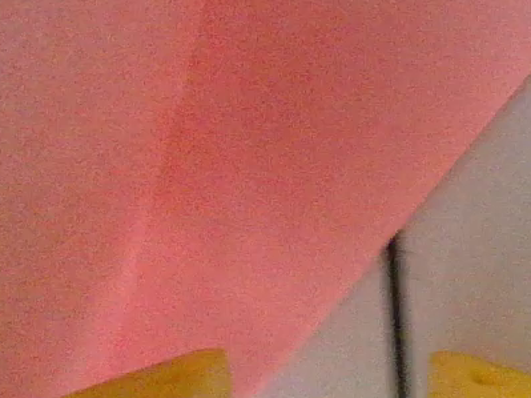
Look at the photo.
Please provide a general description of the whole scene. A large, smooth expanse of pink material fills most of this blurry, grainy view, with a paler band running down its left part. A greyish-white surface with a thin dark strip is visible at the lower right. Two yellow gripper fingertips appear along the bottom edge.
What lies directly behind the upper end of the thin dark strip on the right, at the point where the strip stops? The upper end of the dark strip meets the slanted edge of the large pink sheet-like material.
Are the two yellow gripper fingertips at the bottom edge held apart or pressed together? The two yellow fingertips are held apart.
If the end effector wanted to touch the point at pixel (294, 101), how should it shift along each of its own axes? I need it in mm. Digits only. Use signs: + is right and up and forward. (-7, 37, 43)
